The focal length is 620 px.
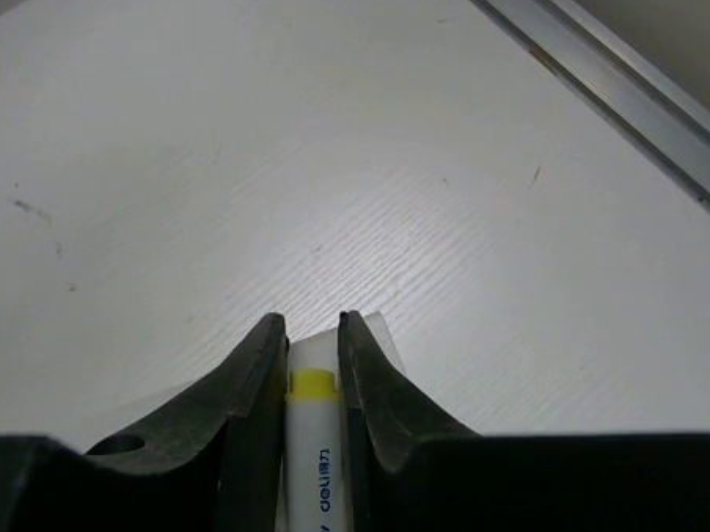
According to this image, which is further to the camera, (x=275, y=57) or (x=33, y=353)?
(x=275, y=57)

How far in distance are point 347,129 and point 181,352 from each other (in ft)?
0.457

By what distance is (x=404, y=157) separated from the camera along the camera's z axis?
316 millimetres

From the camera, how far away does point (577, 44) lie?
35.6 centimetres

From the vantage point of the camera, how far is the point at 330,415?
121 mm

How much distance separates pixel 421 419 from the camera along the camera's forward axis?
8.4 centimetres

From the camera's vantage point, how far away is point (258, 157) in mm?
315

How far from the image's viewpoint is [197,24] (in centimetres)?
34.2

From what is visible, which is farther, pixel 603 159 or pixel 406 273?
pixel 603 159

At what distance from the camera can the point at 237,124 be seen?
32.1cm

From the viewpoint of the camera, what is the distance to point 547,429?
0.896 ft

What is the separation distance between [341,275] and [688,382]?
6.39 inches

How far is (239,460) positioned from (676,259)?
0.919 ft

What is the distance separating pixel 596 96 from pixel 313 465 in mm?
297

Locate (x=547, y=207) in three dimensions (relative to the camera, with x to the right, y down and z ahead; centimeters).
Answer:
(9.5, -2.9, 30.8)

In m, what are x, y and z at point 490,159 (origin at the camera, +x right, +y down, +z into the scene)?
(0.069, -0.054, 0.317)

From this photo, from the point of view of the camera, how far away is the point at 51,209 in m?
0.304

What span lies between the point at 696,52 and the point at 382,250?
0.204 meters

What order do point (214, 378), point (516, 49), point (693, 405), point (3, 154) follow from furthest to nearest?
point (516, 49) > point (3, 154) > point (693, 405) > point (214, 378)

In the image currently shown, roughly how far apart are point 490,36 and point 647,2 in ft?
0.285

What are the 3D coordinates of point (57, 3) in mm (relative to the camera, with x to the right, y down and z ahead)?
(-172, -151, 346)

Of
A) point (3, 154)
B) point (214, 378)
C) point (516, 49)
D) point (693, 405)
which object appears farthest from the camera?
point (516, 49)
